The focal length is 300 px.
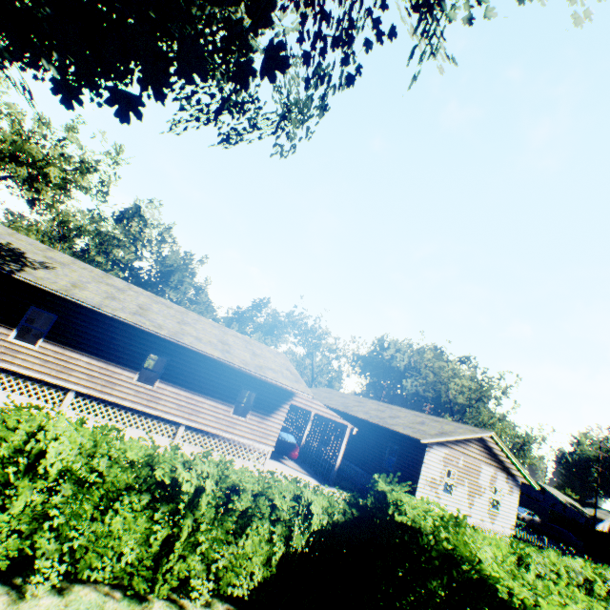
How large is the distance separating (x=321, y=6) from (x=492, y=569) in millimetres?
9456

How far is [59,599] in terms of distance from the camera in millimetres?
4664

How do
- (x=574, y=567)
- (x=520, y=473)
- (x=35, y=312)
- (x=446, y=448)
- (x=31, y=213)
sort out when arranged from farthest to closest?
(x=31, y=213) → (x=520, y=473) → (x=35, y=312) → (x=446, y=448) → (x=574, y=567)

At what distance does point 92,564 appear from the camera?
484cm

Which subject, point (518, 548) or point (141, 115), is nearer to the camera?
point (141, 115)

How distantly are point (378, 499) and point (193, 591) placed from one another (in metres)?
4.29

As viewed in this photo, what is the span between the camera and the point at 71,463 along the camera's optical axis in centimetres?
489

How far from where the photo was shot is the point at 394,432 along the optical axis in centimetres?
2134

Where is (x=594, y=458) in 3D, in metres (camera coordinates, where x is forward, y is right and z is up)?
(67.44, 63.96, -34.03)

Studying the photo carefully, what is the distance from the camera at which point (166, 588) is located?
5277 millimetres

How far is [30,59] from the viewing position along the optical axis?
23.2ft

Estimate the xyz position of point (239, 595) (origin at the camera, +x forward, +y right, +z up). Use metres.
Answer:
(6.05, -1.30, -5.76)

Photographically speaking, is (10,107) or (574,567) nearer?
(574,567)

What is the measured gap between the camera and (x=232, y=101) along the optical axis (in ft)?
37.1

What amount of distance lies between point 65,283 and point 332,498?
14.1 meters

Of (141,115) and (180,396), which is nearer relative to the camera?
(141,115)

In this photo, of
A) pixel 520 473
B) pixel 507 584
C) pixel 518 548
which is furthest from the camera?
pixel 520 473

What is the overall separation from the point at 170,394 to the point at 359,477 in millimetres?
15163

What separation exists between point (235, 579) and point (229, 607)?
0.66 meters

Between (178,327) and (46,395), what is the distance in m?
6.57

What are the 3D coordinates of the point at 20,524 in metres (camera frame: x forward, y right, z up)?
(4.62, -4.31, -3.33)

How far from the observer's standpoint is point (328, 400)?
29625mm

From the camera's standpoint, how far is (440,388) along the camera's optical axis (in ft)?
208
